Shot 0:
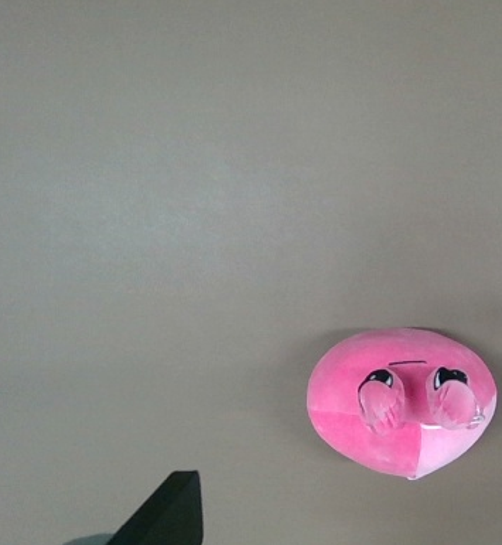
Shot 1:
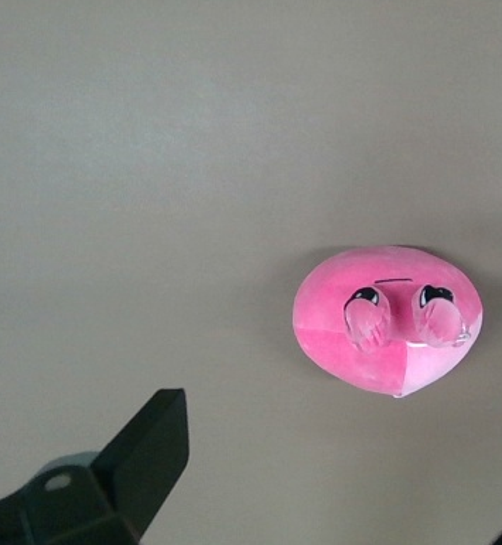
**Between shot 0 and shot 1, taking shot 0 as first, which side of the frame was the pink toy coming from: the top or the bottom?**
the bottom

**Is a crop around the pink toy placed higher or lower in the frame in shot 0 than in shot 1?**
lower

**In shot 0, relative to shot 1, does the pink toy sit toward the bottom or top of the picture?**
bottom

